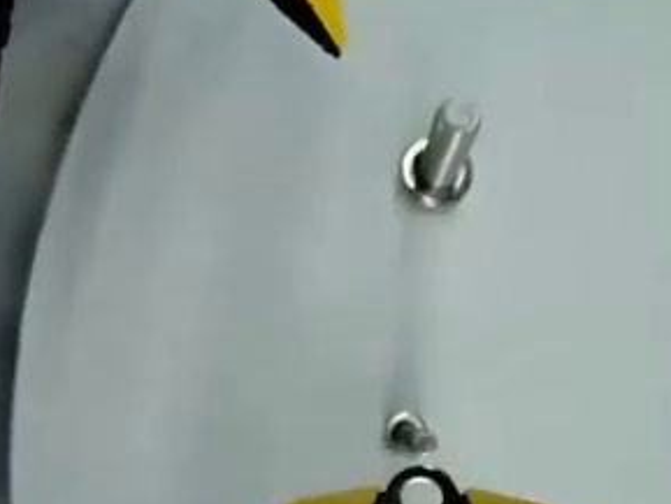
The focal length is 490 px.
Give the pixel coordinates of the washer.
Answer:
(423, 500)

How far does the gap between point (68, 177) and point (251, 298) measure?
13.9cm

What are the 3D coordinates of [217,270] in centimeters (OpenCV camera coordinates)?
(-5.9, 0.9, 24.1)

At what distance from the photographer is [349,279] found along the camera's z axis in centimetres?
23.8

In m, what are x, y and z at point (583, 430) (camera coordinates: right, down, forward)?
(0.122, 0.089, 0.211)

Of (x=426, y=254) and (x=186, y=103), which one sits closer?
(x=426, y=254)

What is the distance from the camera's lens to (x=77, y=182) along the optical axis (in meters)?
0.260

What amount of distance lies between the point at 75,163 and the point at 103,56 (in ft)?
0.281

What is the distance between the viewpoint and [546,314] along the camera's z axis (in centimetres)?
23.0

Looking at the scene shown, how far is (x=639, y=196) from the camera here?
249 millimetres

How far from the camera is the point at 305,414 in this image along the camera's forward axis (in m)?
0.219

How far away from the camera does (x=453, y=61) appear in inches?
10.93

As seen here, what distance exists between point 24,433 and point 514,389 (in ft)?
0.855

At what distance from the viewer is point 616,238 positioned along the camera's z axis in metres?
0.241

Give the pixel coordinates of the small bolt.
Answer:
(407, 435)

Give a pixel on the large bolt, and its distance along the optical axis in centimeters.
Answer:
(442, 149), 20.5 centimeters

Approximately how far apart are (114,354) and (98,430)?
0.040 meters

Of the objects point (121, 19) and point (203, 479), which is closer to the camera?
point (203, 479)

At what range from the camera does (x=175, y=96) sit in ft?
0.899

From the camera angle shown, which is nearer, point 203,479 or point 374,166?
point 203,479
